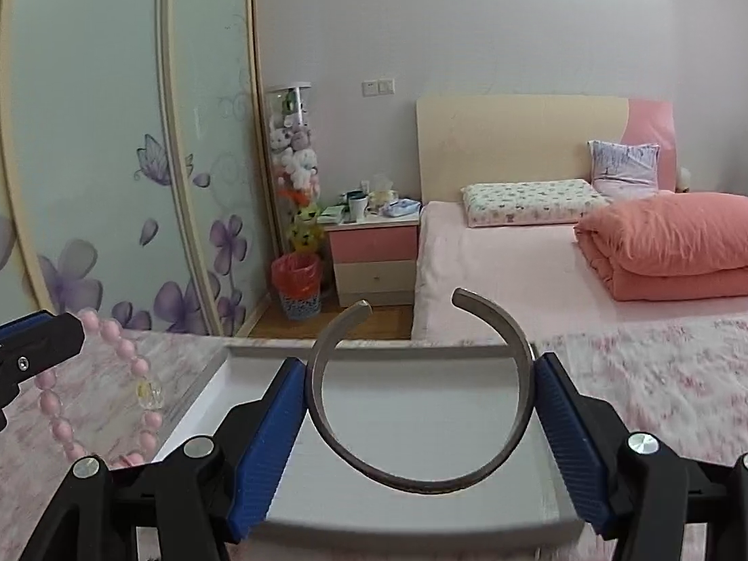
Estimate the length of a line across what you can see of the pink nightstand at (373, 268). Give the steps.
Physical span ≈ 45.1 cm
Opposite edges: (371, 215), (375, 303)
Span in the image = √((375 − 371)² + (303 − 215)²) = 88 px
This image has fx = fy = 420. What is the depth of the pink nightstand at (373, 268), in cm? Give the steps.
Depth = focal length × physical span / span in the image = 420 × 45.1 / 88 = 215.2 cm
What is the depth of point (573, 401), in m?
0.091
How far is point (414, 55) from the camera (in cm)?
204.7
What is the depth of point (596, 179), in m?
2.036
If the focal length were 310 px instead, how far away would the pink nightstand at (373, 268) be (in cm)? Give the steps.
Depth = focal length × physical span / span in the image = 310 × 45.1 / 88 = 158.9 cm
